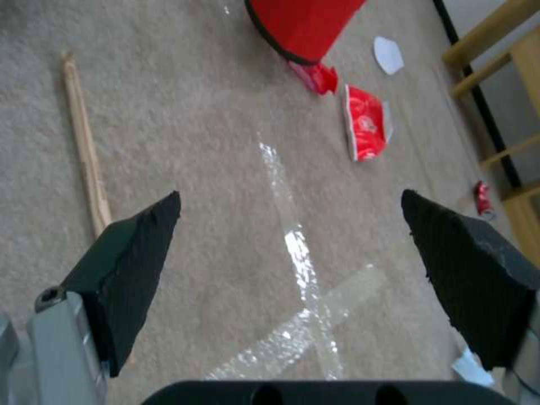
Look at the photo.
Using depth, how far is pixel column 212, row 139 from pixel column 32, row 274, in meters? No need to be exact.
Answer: 0.24 m.
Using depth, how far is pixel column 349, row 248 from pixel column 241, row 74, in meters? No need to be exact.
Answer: 0.32 m.
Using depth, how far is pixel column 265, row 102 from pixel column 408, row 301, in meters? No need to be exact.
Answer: 0.45 m.
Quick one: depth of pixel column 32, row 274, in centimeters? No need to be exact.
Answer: 24 cm.
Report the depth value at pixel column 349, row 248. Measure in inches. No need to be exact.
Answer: 21 in.
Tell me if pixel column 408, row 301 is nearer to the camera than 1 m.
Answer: Yep.
